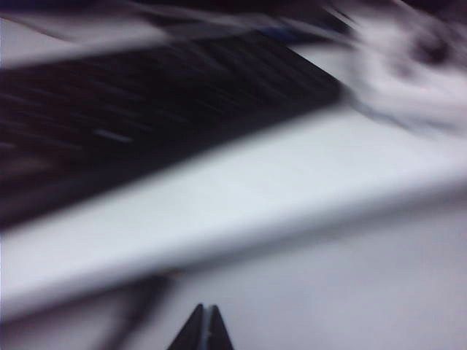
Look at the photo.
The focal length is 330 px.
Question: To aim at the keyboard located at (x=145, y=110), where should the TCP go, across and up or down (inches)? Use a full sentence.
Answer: The in-plane displacement between the gripper axis and the keyboard located at (x=145, y=110) amounts to 2.3 inches to the left and 0.2 inches up.

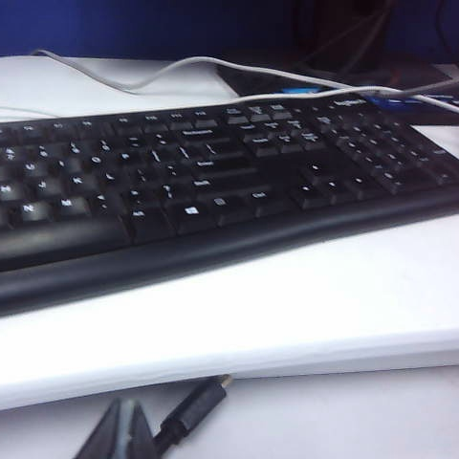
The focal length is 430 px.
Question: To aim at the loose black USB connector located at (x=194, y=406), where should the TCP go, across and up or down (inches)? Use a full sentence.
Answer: The in-plane displacement between the gripper axis and the loose black USB connector located at (x=194, y=406) amounts to 0.8 inches to the right and 3.1 inches down.

